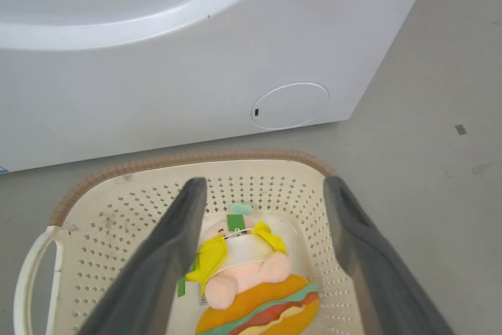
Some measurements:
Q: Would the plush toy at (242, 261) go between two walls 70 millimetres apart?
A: No
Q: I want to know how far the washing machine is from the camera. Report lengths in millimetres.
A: 273
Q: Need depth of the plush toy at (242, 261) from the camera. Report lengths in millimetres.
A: 343
